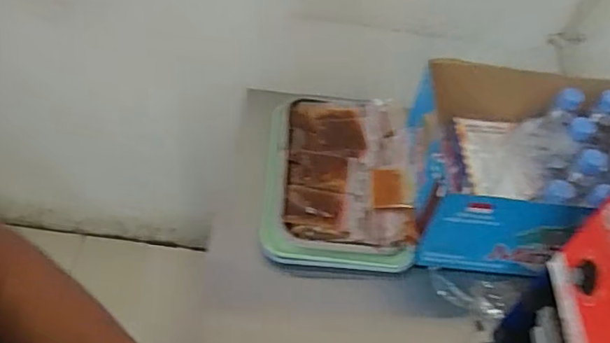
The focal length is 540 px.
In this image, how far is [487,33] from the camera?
1014 millimetres

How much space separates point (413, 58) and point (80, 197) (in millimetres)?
886

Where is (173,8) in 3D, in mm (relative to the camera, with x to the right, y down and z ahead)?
(-249, -310, 1032)

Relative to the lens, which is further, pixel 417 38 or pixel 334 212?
pixel 417 38

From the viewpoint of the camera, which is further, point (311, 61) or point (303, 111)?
point (311, 61)

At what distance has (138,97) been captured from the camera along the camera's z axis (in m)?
1.174

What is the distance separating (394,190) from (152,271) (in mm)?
998

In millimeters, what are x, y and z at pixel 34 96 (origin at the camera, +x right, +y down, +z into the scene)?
(-589, -164, 1183)

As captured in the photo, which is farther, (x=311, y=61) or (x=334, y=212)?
(x=311, y=61)

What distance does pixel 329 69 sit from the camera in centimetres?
107.1

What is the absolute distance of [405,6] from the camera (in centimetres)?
99.4

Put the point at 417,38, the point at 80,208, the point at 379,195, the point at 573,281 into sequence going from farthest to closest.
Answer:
the point at 80,208 → the point at 417,38 → the point at 379,195 → the point at 573,281

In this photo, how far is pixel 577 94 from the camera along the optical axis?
0.811 metres

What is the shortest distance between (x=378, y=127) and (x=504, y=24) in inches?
13.06

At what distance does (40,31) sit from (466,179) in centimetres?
85.4

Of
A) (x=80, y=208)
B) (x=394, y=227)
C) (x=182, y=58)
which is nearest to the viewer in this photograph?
(x=394, y=227)

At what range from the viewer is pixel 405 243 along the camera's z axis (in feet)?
2.506

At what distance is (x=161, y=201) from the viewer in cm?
137.5

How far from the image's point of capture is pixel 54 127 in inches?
48.65

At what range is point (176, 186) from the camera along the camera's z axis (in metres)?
1.342

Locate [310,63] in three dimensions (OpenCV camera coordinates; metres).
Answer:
(0.010, -0.213, 1.070)

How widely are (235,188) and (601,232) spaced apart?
36.69 inches

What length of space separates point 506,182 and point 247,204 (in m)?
0.696
